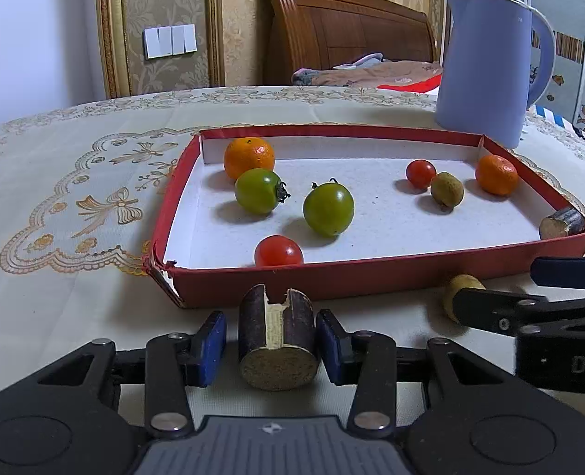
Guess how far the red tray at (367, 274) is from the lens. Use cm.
17.4 cm.
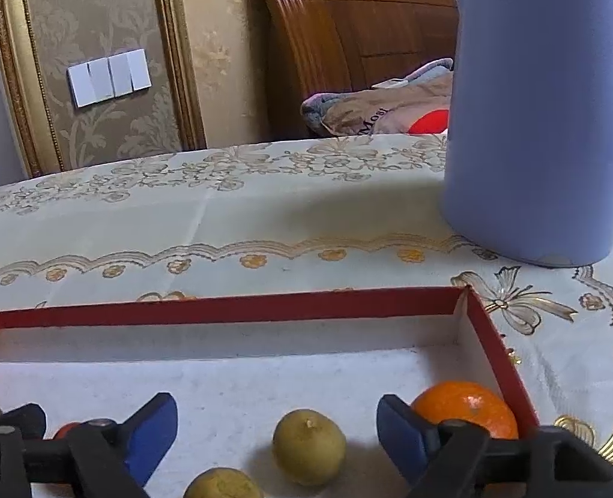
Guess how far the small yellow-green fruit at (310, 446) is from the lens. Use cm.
14.6 cm.
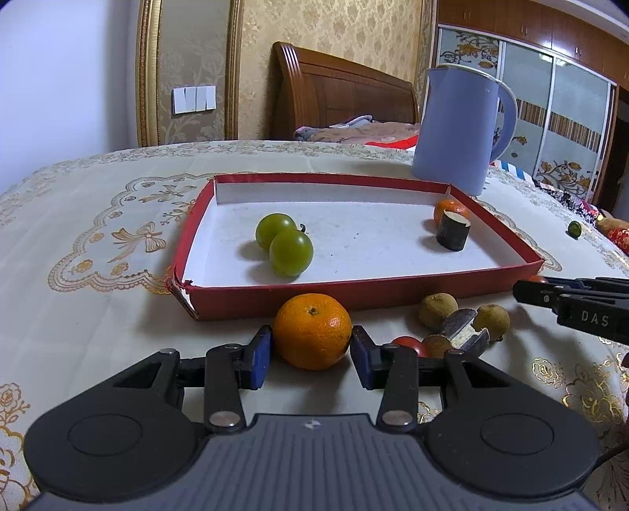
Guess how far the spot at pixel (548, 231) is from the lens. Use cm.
39.4 cm.
